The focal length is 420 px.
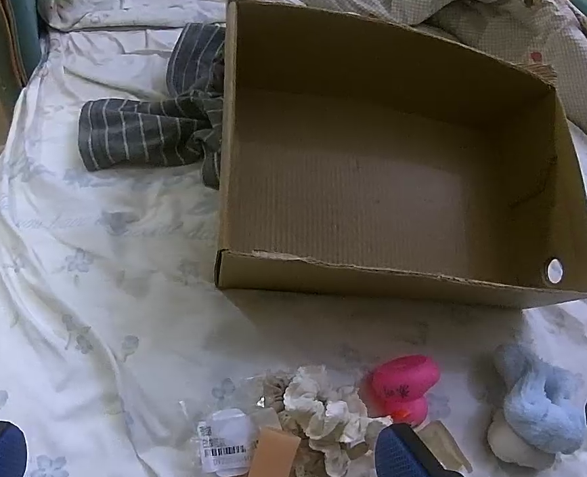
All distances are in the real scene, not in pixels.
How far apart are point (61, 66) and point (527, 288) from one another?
1.847 feet

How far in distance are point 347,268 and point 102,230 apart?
0.629 feet

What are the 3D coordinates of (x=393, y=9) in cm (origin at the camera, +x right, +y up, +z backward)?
(20.9, 43.3, -69.1)

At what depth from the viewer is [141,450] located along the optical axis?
0.20m

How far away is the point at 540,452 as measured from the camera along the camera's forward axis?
22.7cm

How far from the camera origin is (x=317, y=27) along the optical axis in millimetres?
279

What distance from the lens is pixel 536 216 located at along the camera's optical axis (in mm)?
337

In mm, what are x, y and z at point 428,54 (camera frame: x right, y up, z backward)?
(113, 146, -298)

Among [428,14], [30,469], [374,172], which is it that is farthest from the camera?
[428,14]

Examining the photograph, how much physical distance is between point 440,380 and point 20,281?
31.8 centimetres

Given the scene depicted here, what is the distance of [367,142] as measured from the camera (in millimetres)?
359

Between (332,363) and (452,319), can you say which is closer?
(332,363)

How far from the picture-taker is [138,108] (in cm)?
37.8

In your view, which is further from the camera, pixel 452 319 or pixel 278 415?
pixel 452 319

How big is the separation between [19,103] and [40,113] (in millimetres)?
56

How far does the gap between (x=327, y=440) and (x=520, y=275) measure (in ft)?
0.83

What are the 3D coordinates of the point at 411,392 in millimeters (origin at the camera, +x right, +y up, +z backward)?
(75, -89, -235)

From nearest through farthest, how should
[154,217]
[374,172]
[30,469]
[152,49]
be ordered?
[30,469]
[154,217]
[374,172]
[152,49]

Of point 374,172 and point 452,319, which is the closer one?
point 452,319

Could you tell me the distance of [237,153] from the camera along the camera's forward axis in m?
0.33

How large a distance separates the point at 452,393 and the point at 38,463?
0.921 ft

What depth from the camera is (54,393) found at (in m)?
0.21

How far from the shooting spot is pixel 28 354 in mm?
223
